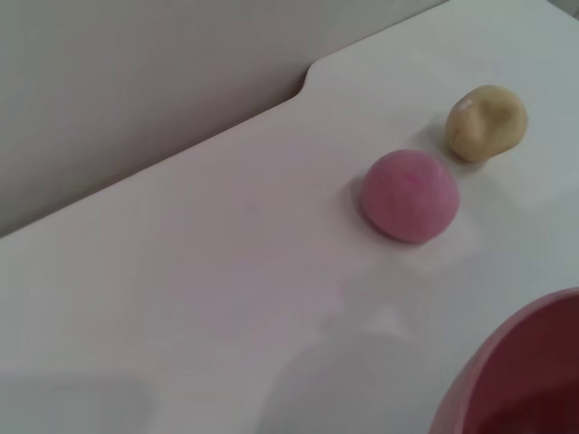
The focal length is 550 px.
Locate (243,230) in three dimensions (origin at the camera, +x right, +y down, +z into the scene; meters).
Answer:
(-0.025, 0.007, 0.350)

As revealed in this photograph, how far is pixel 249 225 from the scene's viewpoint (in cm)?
35.3

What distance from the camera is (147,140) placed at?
38.4 centimetres

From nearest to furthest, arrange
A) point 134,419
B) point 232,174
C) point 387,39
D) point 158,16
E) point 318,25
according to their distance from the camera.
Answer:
point 134,419, point 158,16, point 232,174, point 318,25, point 387,39

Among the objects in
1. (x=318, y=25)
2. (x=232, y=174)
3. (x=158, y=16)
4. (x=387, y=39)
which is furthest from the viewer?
(x=387, y=39)

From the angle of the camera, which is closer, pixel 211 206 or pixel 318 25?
pixel 211 206

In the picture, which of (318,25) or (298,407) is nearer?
(298,407)

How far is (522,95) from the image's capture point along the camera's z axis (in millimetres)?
525

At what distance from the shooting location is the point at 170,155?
1.367 feet

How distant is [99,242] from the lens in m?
0.321

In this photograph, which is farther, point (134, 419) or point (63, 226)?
point (63, 226)

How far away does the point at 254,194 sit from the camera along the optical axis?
14.62 inches

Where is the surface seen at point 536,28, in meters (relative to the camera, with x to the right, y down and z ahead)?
(0.283, -0.214, 0.623)

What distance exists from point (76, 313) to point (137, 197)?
8.6cm

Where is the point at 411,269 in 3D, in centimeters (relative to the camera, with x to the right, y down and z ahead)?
(8.3, 3.3, 36.1)

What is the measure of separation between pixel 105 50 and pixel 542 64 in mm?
458

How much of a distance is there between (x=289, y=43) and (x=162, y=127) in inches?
4.96

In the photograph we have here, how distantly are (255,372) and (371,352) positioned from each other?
6.9 cm

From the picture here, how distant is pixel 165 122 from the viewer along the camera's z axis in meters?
0.385

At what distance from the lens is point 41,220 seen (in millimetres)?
323

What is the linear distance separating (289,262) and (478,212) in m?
0.159

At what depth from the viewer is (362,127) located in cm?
44.3

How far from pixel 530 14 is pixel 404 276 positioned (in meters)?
0.446
